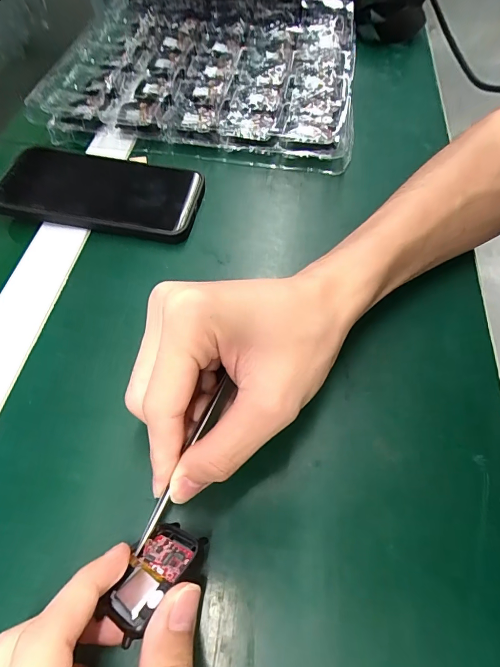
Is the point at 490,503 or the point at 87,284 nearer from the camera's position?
the point at 490,503

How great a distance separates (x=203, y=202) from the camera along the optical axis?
0.32 metres

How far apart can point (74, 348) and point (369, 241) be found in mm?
194

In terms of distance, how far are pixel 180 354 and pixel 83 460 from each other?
95 mm

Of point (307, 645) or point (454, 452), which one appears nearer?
point (307, 645)

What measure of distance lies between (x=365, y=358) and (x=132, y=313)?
6.20 inches

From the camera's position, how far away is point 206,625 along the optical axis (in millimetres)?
165

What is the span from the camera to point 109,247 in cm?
29.1

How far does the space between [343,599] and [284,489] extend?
0.182 feet

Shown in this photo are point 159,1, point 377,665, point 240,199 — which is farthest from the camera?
point 159,1

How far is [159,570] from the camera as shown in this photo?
6.36 inches

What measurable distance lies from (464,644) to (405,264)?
0.628 feet

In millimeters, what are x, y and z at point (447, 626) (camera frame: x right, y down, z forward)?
(88, 132, 165)

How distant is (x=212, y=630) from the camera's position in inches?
6.45

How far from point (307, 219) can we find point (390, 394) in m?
0.16

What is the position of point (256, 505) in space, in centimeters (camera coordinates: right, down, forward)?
(0.3, 9.2, 19.5)

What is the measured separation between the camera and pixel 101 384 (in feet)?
0.74

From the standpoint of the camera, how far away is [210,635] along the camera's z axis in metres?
0.16

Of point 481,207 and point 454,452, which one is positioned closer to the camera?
point 454,452

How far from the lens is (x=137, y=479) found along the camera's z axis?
197 millimetres

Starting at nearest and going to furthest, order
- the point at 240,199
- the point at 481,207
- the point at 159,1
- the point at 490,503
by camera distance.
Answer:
the point at 490,503 < the point at 481,207 < the point at 240,199 < the point at 159,1

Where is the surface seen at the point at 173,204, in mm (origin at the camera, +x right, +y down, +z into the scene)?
(-61, -101, 301)

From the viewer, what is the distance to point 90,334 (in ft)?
0.80
